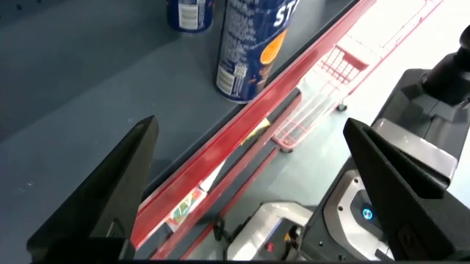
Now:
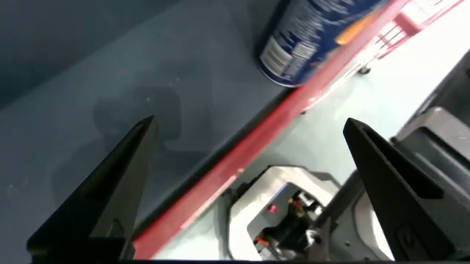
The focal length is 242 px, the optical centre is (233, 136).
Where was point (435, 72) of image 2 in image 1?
hidden
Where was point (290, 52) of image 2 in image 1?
[232, 73]
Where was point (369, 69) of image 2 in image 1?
[345, 106]
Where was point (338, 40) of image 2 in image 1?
[261, 61]
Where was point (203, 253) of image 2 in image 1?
out of view
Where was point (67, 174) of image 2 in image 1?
[63, 176]
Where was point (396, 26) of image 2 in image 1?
[348, 63]
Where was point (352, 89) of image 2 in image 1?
[334, 126]
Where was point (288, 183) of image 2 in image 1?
[282, 219]
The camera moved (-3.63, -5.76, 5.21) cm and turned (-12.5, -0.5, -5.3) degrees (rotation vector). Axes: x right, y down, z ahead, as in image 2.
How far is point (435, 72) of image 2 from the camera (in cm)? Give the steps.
In image 1: hidden, so can't triangulate
Depth ≈ 164.6 cm
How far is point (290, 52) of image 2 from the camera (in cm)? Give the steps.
In image 1: (232, 73)
Lens distortion: small
With the camera's turn undone = (232, 73) rotated by (12.5, 0.5, 5.3) degrees = (243, 13)
Shift in x = 243 - 290 = -47 px
Pixels from centre = 243 - 233 = 10 px
Depth = (focal length * move right - pixels from centre * move ahead) / shift = (242 * (-3.63) - 10 * 5.21) / (-47) = (-878.46 - 52.1) / (-47) = -930.56 / (-47) = 19.8 cm
